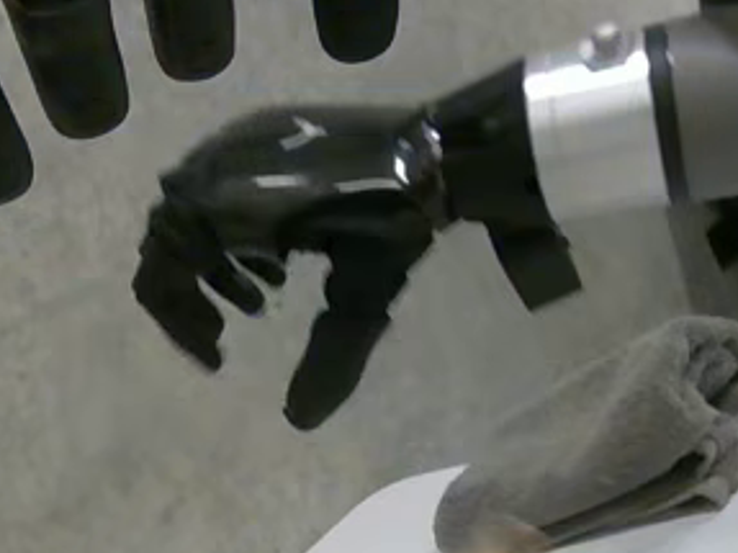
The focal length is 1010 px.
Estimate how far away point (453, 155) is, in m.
0.369
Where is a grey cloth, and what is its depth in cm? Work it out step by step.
Location: (646, 438)
Edge pixels: (566, 382), (636, 523)
Span in the image = sqrt((636 - 566)**2 + (523 - 382)**2) = 157 px
True span ~ 9.7 cm
Distance = focal length * true span / span in the image = 1010 * 9.7 / 157 = 62.4 cm
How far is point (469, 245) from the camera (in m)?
1.249
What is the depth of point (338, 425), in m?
1.011
